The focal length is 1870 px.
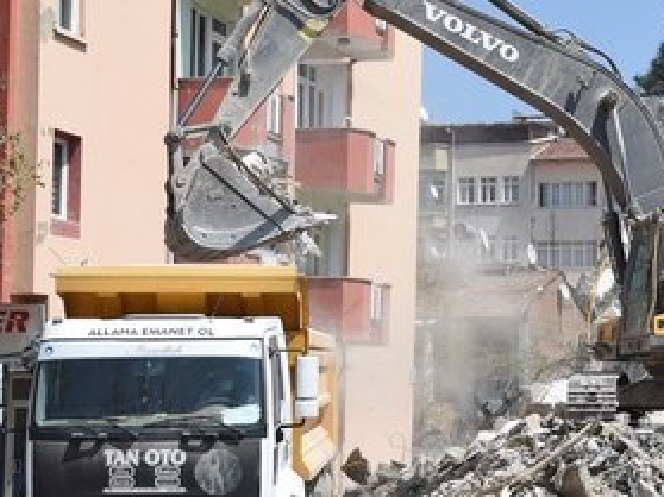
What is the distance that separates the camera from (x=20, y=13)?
2823 cm

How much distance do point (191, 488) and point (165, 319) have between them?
166cm

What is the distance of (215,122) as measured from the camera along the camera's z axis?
20.4m

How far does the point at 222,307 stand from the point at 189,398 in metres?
1.82

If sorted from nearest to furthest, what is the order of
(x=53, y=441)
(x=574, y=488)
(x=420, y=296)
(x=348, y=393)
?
(x=53, y=441) < (x=574, y=488) < (x=348, y=393) < (x=420, y=296)

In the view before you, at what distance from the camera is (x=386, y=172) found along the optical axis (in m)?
37.5

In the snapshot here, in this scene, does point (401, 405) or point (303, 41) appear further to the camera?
point (401, 405)

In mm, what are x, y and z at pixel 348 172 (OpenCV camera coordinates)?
(320, -1441, 35502)

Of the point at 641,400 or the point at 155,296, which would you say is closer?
the point at 155,296

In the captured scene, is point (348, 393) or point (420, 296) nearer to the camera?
point (348, 393)

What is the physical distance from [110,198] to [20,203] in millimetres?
4182

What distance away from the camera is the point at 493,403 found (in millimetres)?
36242

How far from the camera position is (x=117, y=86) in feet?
101

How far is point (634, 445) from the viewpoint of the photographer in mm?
20965

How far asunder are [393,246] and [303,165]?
5936 mm

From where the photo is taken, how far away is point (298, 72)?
37.5 metres

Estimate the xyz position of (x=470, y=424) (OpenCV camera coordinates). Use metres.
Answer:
(3.09, 3.95, 41.69)

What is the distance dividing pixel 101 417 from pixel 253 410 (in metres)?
1.27

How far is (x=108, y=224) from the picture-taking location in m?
30.3

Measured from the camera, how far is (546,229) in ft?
256

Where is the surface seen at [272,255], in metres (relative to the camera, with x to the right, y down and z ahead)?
(-0.78, 0.10, 24.75)

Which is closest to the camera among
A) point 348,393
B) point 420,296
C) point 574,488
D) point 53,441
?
point 53,441

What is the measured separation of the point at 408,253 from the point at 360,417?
19.0 feet
